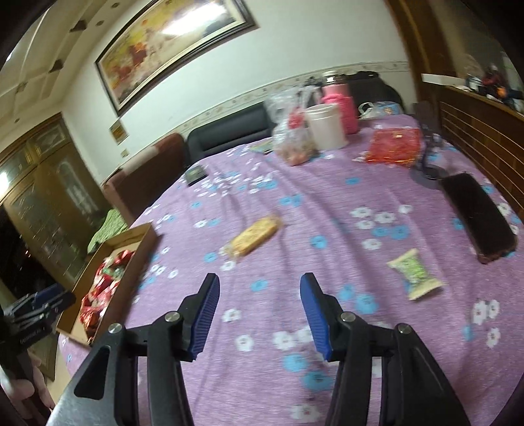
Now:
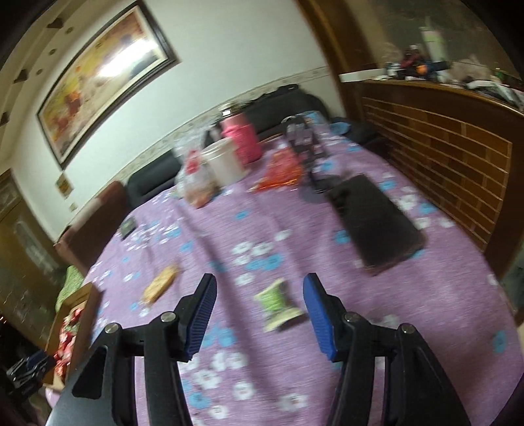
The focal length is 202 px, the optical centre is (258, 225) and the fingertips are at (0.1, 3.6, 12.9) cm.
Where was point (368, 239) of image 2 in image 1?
[480, 231]
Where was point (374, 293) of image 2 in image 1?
[484, 278]
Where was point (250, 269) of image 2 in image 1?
[376, 235]
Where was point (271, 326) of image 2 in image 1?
[415, 294]
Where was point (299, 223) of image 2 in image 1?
[418, 202]
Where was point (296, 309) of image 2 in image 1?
[437, 280]
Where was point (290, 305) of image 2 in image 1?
[431, 276]
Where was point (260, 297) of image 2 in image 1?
[400, 263]
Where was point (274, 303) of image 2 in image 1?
[419, 271]
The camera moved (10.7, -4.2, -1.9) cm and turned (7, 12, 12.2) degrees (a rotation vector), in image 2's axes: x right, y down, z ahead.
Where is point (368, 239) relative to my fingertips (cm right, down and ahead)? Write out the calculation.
Match in image 1: (480, 231)
Lens distortion: too large to triangulate
Estimated depth ~ 19.5 cm
Right of the camera ~ 11.9 cm
Down from the camera ~ 1.5 cm
From the fingertips = (right, down, depth) - fingertips = (11.9, 1.5, 19.5) - (0.1, 3.6, 12.9) = (11.8, -2.1, 6.6) cm
Between the fingers? no
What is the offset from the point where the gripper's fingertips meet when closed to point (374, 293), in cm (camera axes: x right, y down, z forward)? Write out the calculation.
Match in image 1: (484, 278)
Lens distortion: too large to triangulate
Estimated depth ~ 15.7 cm
Right of the camera ~ 10.7 cm
Down from the camera ~ 6.2 cm
From the fingertips = (right, down, depth) - fingertips = (10.7, 6.2, 15.7) - (0.1, 3.6, 12.9) = (10.6, 2.6, 2.8) cm
Between the fingers? no
